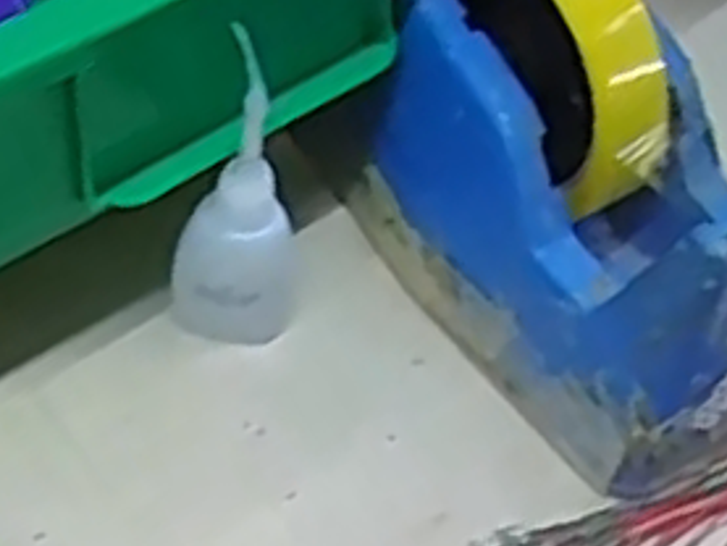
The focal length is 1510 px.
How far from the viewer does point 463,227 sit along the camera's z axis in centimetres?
45.5

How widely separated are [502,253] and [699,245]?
0.071 m

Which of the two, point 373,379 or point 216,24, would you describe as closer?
point 216,24

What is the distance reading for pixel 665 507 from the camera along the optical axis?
44.0 centimetres

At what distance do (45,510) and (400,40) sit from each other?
17.1 cm

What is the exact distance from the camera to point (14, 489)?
416mm

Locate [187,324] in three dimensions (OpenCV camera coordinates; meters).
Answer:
(-0.053, 0.016, 0.457)

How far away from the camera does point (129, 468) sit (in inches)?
16.88

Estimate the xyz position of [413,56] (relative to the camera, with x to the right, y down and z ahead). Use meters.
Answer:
(0.014, -0.063, 0.446)

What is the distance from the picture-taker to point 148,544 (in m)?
0.414

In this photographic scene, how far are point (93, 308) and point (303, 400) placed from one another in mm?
72

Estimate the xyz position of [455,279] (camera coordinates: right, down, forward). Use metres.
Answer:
(0.027, 0.002, 0.465)

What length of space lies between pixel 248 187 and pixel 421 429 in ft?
0.292

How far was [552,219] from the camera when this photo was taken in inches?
17.04

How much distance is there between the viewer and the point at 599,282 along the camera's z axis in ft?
1.406

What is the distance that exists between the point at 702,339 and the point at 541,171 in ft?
0.211

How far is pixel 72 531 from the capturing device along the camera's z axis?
412mm

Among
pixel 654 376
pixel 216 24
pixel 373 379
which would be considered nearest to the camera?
pixel 216 24

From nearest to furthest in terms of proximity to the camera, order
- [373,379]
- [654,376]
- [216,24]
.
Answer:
[216,24], [654,376], [373,379]

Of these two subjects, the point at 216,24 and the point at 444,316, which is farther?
the point at 444,316

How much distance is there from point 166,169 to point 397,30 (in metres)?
0.088

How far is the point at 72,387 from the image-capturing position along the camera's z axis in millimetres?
442

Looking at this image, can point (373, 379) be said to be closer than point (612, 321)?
No
